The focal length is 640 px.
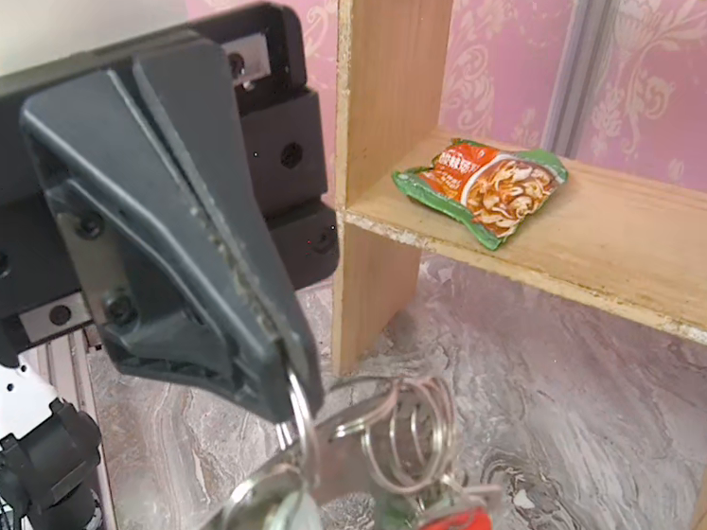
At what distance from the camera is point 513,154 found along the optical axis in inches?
26.24

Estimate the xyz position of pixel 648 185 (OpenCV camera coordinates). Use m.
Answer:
(0.277, -0.064, 0.678)

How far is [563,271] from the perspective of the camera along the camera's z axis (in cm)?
56.4

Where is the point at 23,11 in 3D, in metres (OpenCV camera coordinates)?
(-0.075, -0.053, 0.145)

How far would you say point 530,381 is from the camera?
0.769m

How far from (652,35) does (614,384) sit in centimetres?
40.4

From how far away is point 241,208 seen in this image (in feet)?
0.377

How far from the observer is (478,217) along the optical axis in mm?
610

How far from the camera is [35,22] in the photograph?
148 mm

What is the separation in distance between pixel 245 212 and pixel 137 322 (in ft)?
0.161

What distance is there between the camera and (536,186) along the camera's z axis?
63.5cm

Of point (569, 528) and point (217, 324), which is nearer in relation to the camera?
point (217, 324)

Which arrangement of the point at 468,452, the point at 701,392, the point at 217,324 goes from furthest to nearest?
1. the point at 701,392
2. the point at 468,452
3. the point at 217,324

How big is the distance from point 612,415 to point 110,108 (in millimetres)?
713

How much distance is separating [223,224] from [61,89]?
50 millimetres

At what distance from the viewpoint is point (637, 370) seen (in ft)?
2.598

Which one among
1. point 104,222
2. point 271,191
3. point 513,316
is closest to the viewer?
point 104,222

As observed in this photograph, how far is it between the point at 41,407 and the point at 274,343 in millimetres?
472

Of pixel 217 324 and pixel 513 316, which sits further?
pixel 513 316

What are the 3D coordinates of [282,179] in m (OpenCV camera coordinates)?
(-0.020, -0.021, 0.178)

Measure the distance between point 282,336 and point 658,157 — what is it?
0.900 metres

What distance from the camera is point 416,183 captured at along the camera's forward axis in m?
0.636
